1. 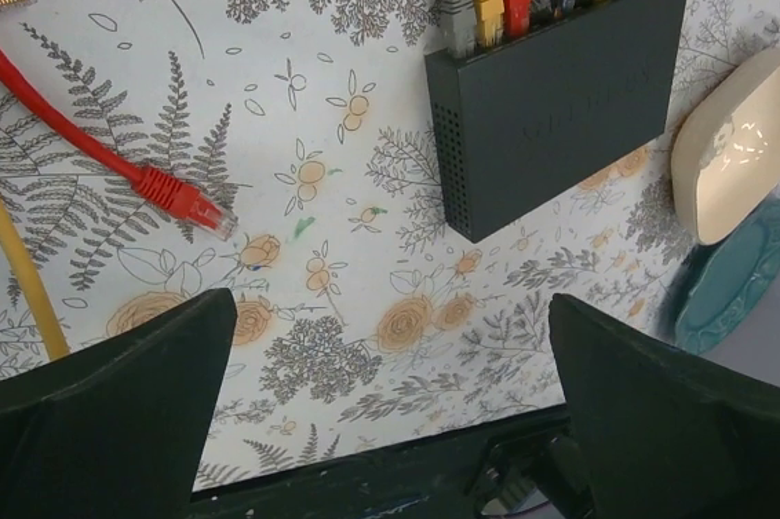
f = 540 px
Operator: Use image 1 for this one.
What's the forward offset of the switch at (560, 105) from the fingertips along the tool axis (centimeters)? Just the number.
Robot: 14.9
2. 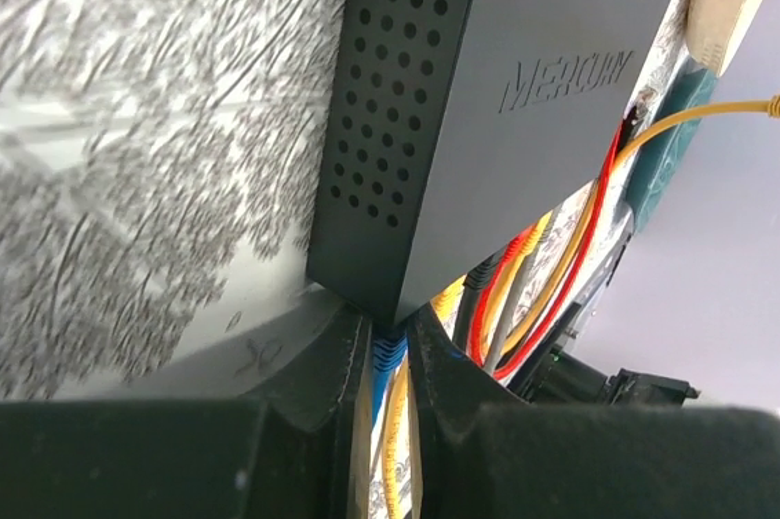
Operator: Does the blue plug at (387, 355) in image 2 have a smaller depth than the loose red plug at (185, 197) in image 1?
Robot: Yes
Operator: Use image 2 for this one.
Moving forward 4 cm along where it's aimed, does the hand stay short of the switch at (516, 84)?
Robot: No
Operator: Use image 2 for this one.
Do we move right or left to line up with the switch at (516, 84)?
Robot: right
